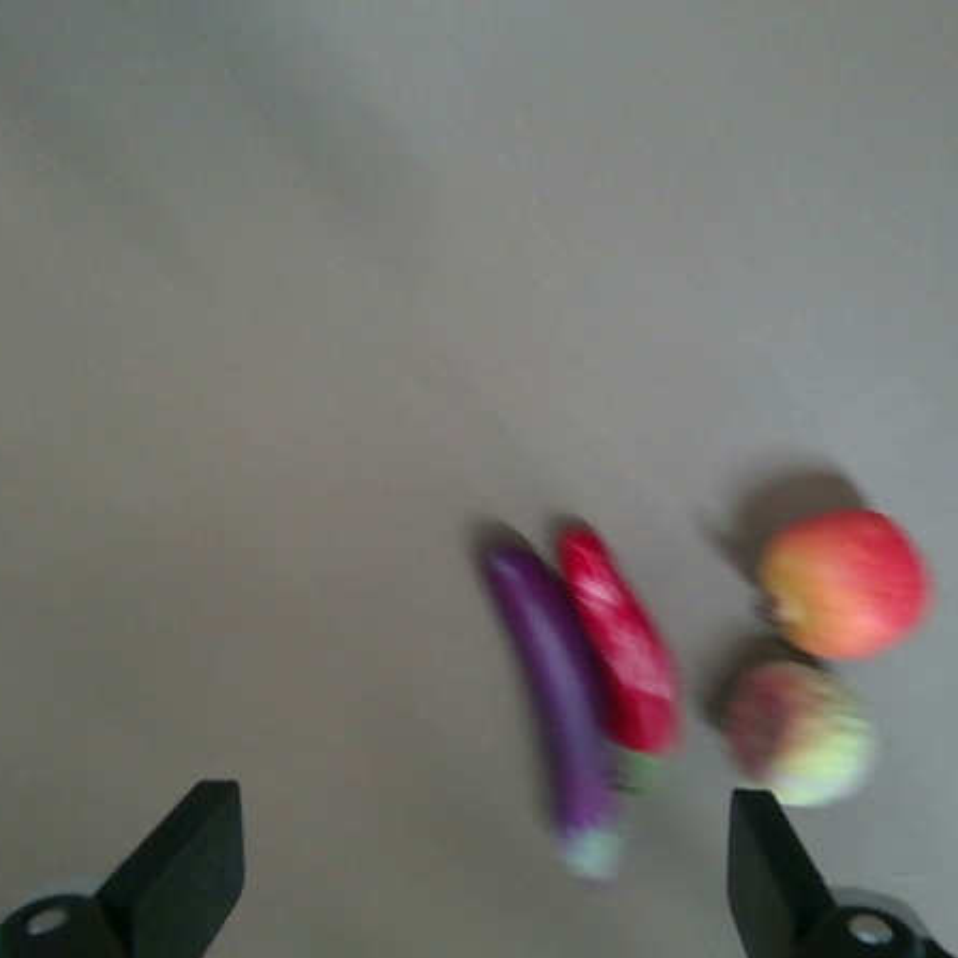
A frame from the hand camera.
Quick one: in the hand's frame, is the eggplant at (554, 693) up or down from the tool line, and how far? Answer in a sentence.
The TCP, moving up or down in the gripper's own frame to center on the eggplant at (554, 693), needs to go 0.061 m down.
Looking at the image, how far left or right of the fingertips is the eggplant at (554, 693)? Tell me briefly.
0.019 m right to line up with the eggplant at (554, 693).
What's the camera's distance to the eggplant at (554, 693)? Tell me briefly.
Somewhere near 0.468 m.
